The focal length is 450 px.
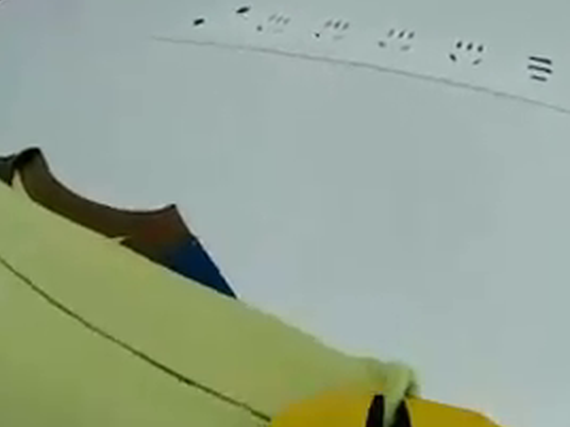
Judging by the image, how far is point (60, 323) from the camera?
15.5 centimetres

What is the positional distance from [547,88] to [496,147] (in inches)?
2.33

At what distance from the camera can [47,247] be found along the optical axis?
178 mm

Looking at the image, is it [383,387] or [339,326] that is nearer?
[383,387]

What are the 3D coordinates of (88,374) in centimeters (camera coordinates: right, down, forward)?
(-7.1, 5.6, 14.1)

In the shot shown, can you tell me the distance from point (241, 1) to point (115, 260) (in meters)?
0.232

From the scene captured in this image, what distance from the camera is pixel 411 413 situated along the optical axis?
0.095m

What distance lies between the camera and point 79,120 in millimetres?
252

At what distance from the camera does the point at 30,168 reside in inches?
8.87

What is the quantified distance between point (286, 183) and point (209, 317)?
2.68 inches

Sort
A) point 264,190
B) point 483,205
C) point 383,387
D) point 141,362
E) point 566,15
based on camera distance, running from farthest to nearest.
point 566,15 > point 264,190 > point 483,205 > point 141,362 > point 383,387

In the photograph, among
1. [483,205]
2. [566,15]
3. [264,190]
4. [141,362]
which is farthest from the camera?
[566,15]

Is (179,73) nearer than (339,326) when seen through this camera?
No

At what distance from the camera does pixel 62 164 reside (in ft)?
0.748

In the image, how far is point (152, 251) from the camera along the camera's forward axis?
0.568 feet

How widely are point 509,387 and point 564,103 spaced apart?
5.92 inches

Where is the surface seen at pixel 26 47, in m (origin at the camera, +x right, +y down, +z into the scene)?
(-0.256, -0.149, 0.358)

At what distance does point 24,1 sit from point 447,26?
1.748ft

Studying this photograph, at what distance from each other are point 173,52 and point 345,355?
0.231 metres

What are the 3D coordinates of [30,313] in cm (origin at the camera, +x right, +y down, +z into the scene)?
(-10.6, 4.1, 16.0)

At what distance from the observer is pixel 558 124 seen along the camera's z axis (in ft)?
0.596

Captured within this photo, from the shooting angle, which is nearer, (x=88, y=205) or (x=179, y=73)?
(x=88, y=205)

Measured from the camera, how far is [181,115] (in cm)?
23.2
